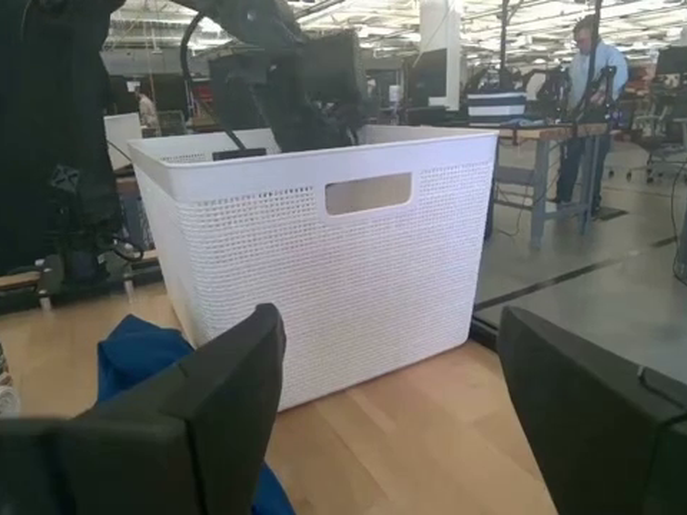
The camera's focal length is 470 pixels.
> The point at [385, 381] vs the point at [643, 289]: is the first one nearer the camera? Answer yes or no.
yes
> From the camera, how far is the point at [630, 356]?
Seen from the camera, the point at [630, 356] lies at a depth of 192.1 cm.
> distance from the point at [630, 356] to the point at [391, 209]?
From the point at [630, 356] to the point at [391, 209] it is 199.8 cm.
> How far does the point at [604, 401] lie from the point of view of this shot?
The point at [604, 401] lies at roughly 7.0 cm from the camera.
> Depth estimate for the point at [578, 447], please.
The camera is separated from the point at [578, 447] by 7.6 cm.
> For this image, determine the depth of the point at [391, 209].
The camera sees the point at [391, 209] at a depth of 37.2 cm.
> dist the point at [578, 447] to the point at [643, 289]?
The actual distance between the point at [578, 447] and the point at [643, 289] is close to 296.8 cm.
